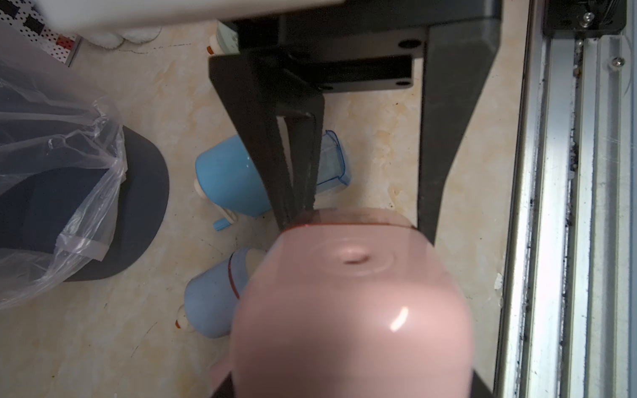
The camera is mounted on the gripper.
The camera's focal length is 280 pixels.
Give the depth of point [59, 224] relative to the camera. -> 28.4 cm
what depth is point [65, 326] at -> 41.0 cm
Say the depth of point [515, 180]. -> 26.6 cm
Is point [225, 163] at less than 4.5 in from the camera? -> no
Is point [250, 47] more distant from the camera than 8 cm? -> yes
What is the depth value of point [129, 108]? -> 47.5 cm
